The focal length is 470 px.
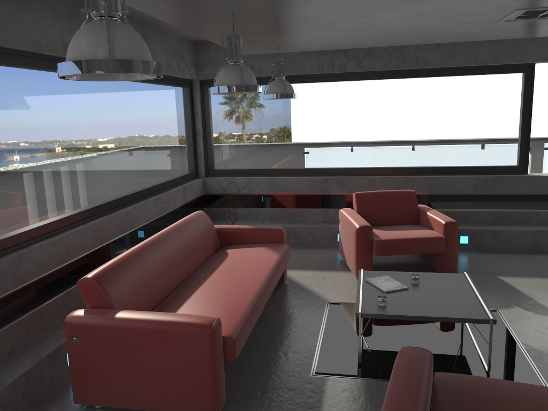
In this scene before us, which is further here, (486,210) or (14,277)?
(486,210)

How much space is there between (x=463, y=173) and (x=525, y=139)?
914mm

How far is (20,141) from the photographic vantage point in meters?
3.74

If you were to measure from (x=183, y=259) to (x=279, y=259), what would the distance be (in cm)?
94

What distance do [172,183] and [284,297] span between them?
2452 mm

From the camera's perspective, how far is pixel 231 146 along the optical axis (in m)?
7.41

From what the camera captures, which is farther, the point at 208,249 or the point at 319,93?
the point at 319,93

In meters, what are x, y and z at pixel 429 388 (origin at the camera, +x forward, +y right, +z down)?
(2.21, 0.72, 0.85)

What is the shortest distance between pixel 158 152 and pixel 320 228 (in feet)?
8.16

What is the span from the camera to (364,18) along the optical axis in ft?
12.5

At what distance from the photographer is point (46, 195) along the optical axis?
4038mm

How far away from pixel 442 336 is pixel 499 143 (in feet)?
12.1

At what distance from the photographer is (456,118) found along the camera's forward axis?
6.70m

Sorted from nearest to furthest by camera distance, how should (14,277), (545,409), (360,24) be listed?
(545,409) < (14,277) < (360,24)

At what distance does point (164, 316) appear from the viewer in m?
3.03

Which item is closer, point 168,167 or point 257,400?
point 257,400

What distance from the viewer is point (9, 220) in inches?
143

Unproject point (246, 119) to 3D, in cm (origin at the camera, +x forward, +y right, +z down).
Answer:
(728, -41, -133)

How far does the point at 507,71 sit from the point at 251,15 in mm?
4407

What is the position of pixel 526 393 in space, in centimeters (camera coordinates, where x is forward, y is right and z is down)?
(234, 125, 93)

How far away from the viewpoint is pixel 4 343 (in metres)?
3.38

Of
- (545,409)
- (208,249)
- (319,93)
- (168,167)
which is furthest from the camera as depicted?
(319,93)

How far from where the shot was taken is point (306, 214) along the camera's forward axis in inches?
283
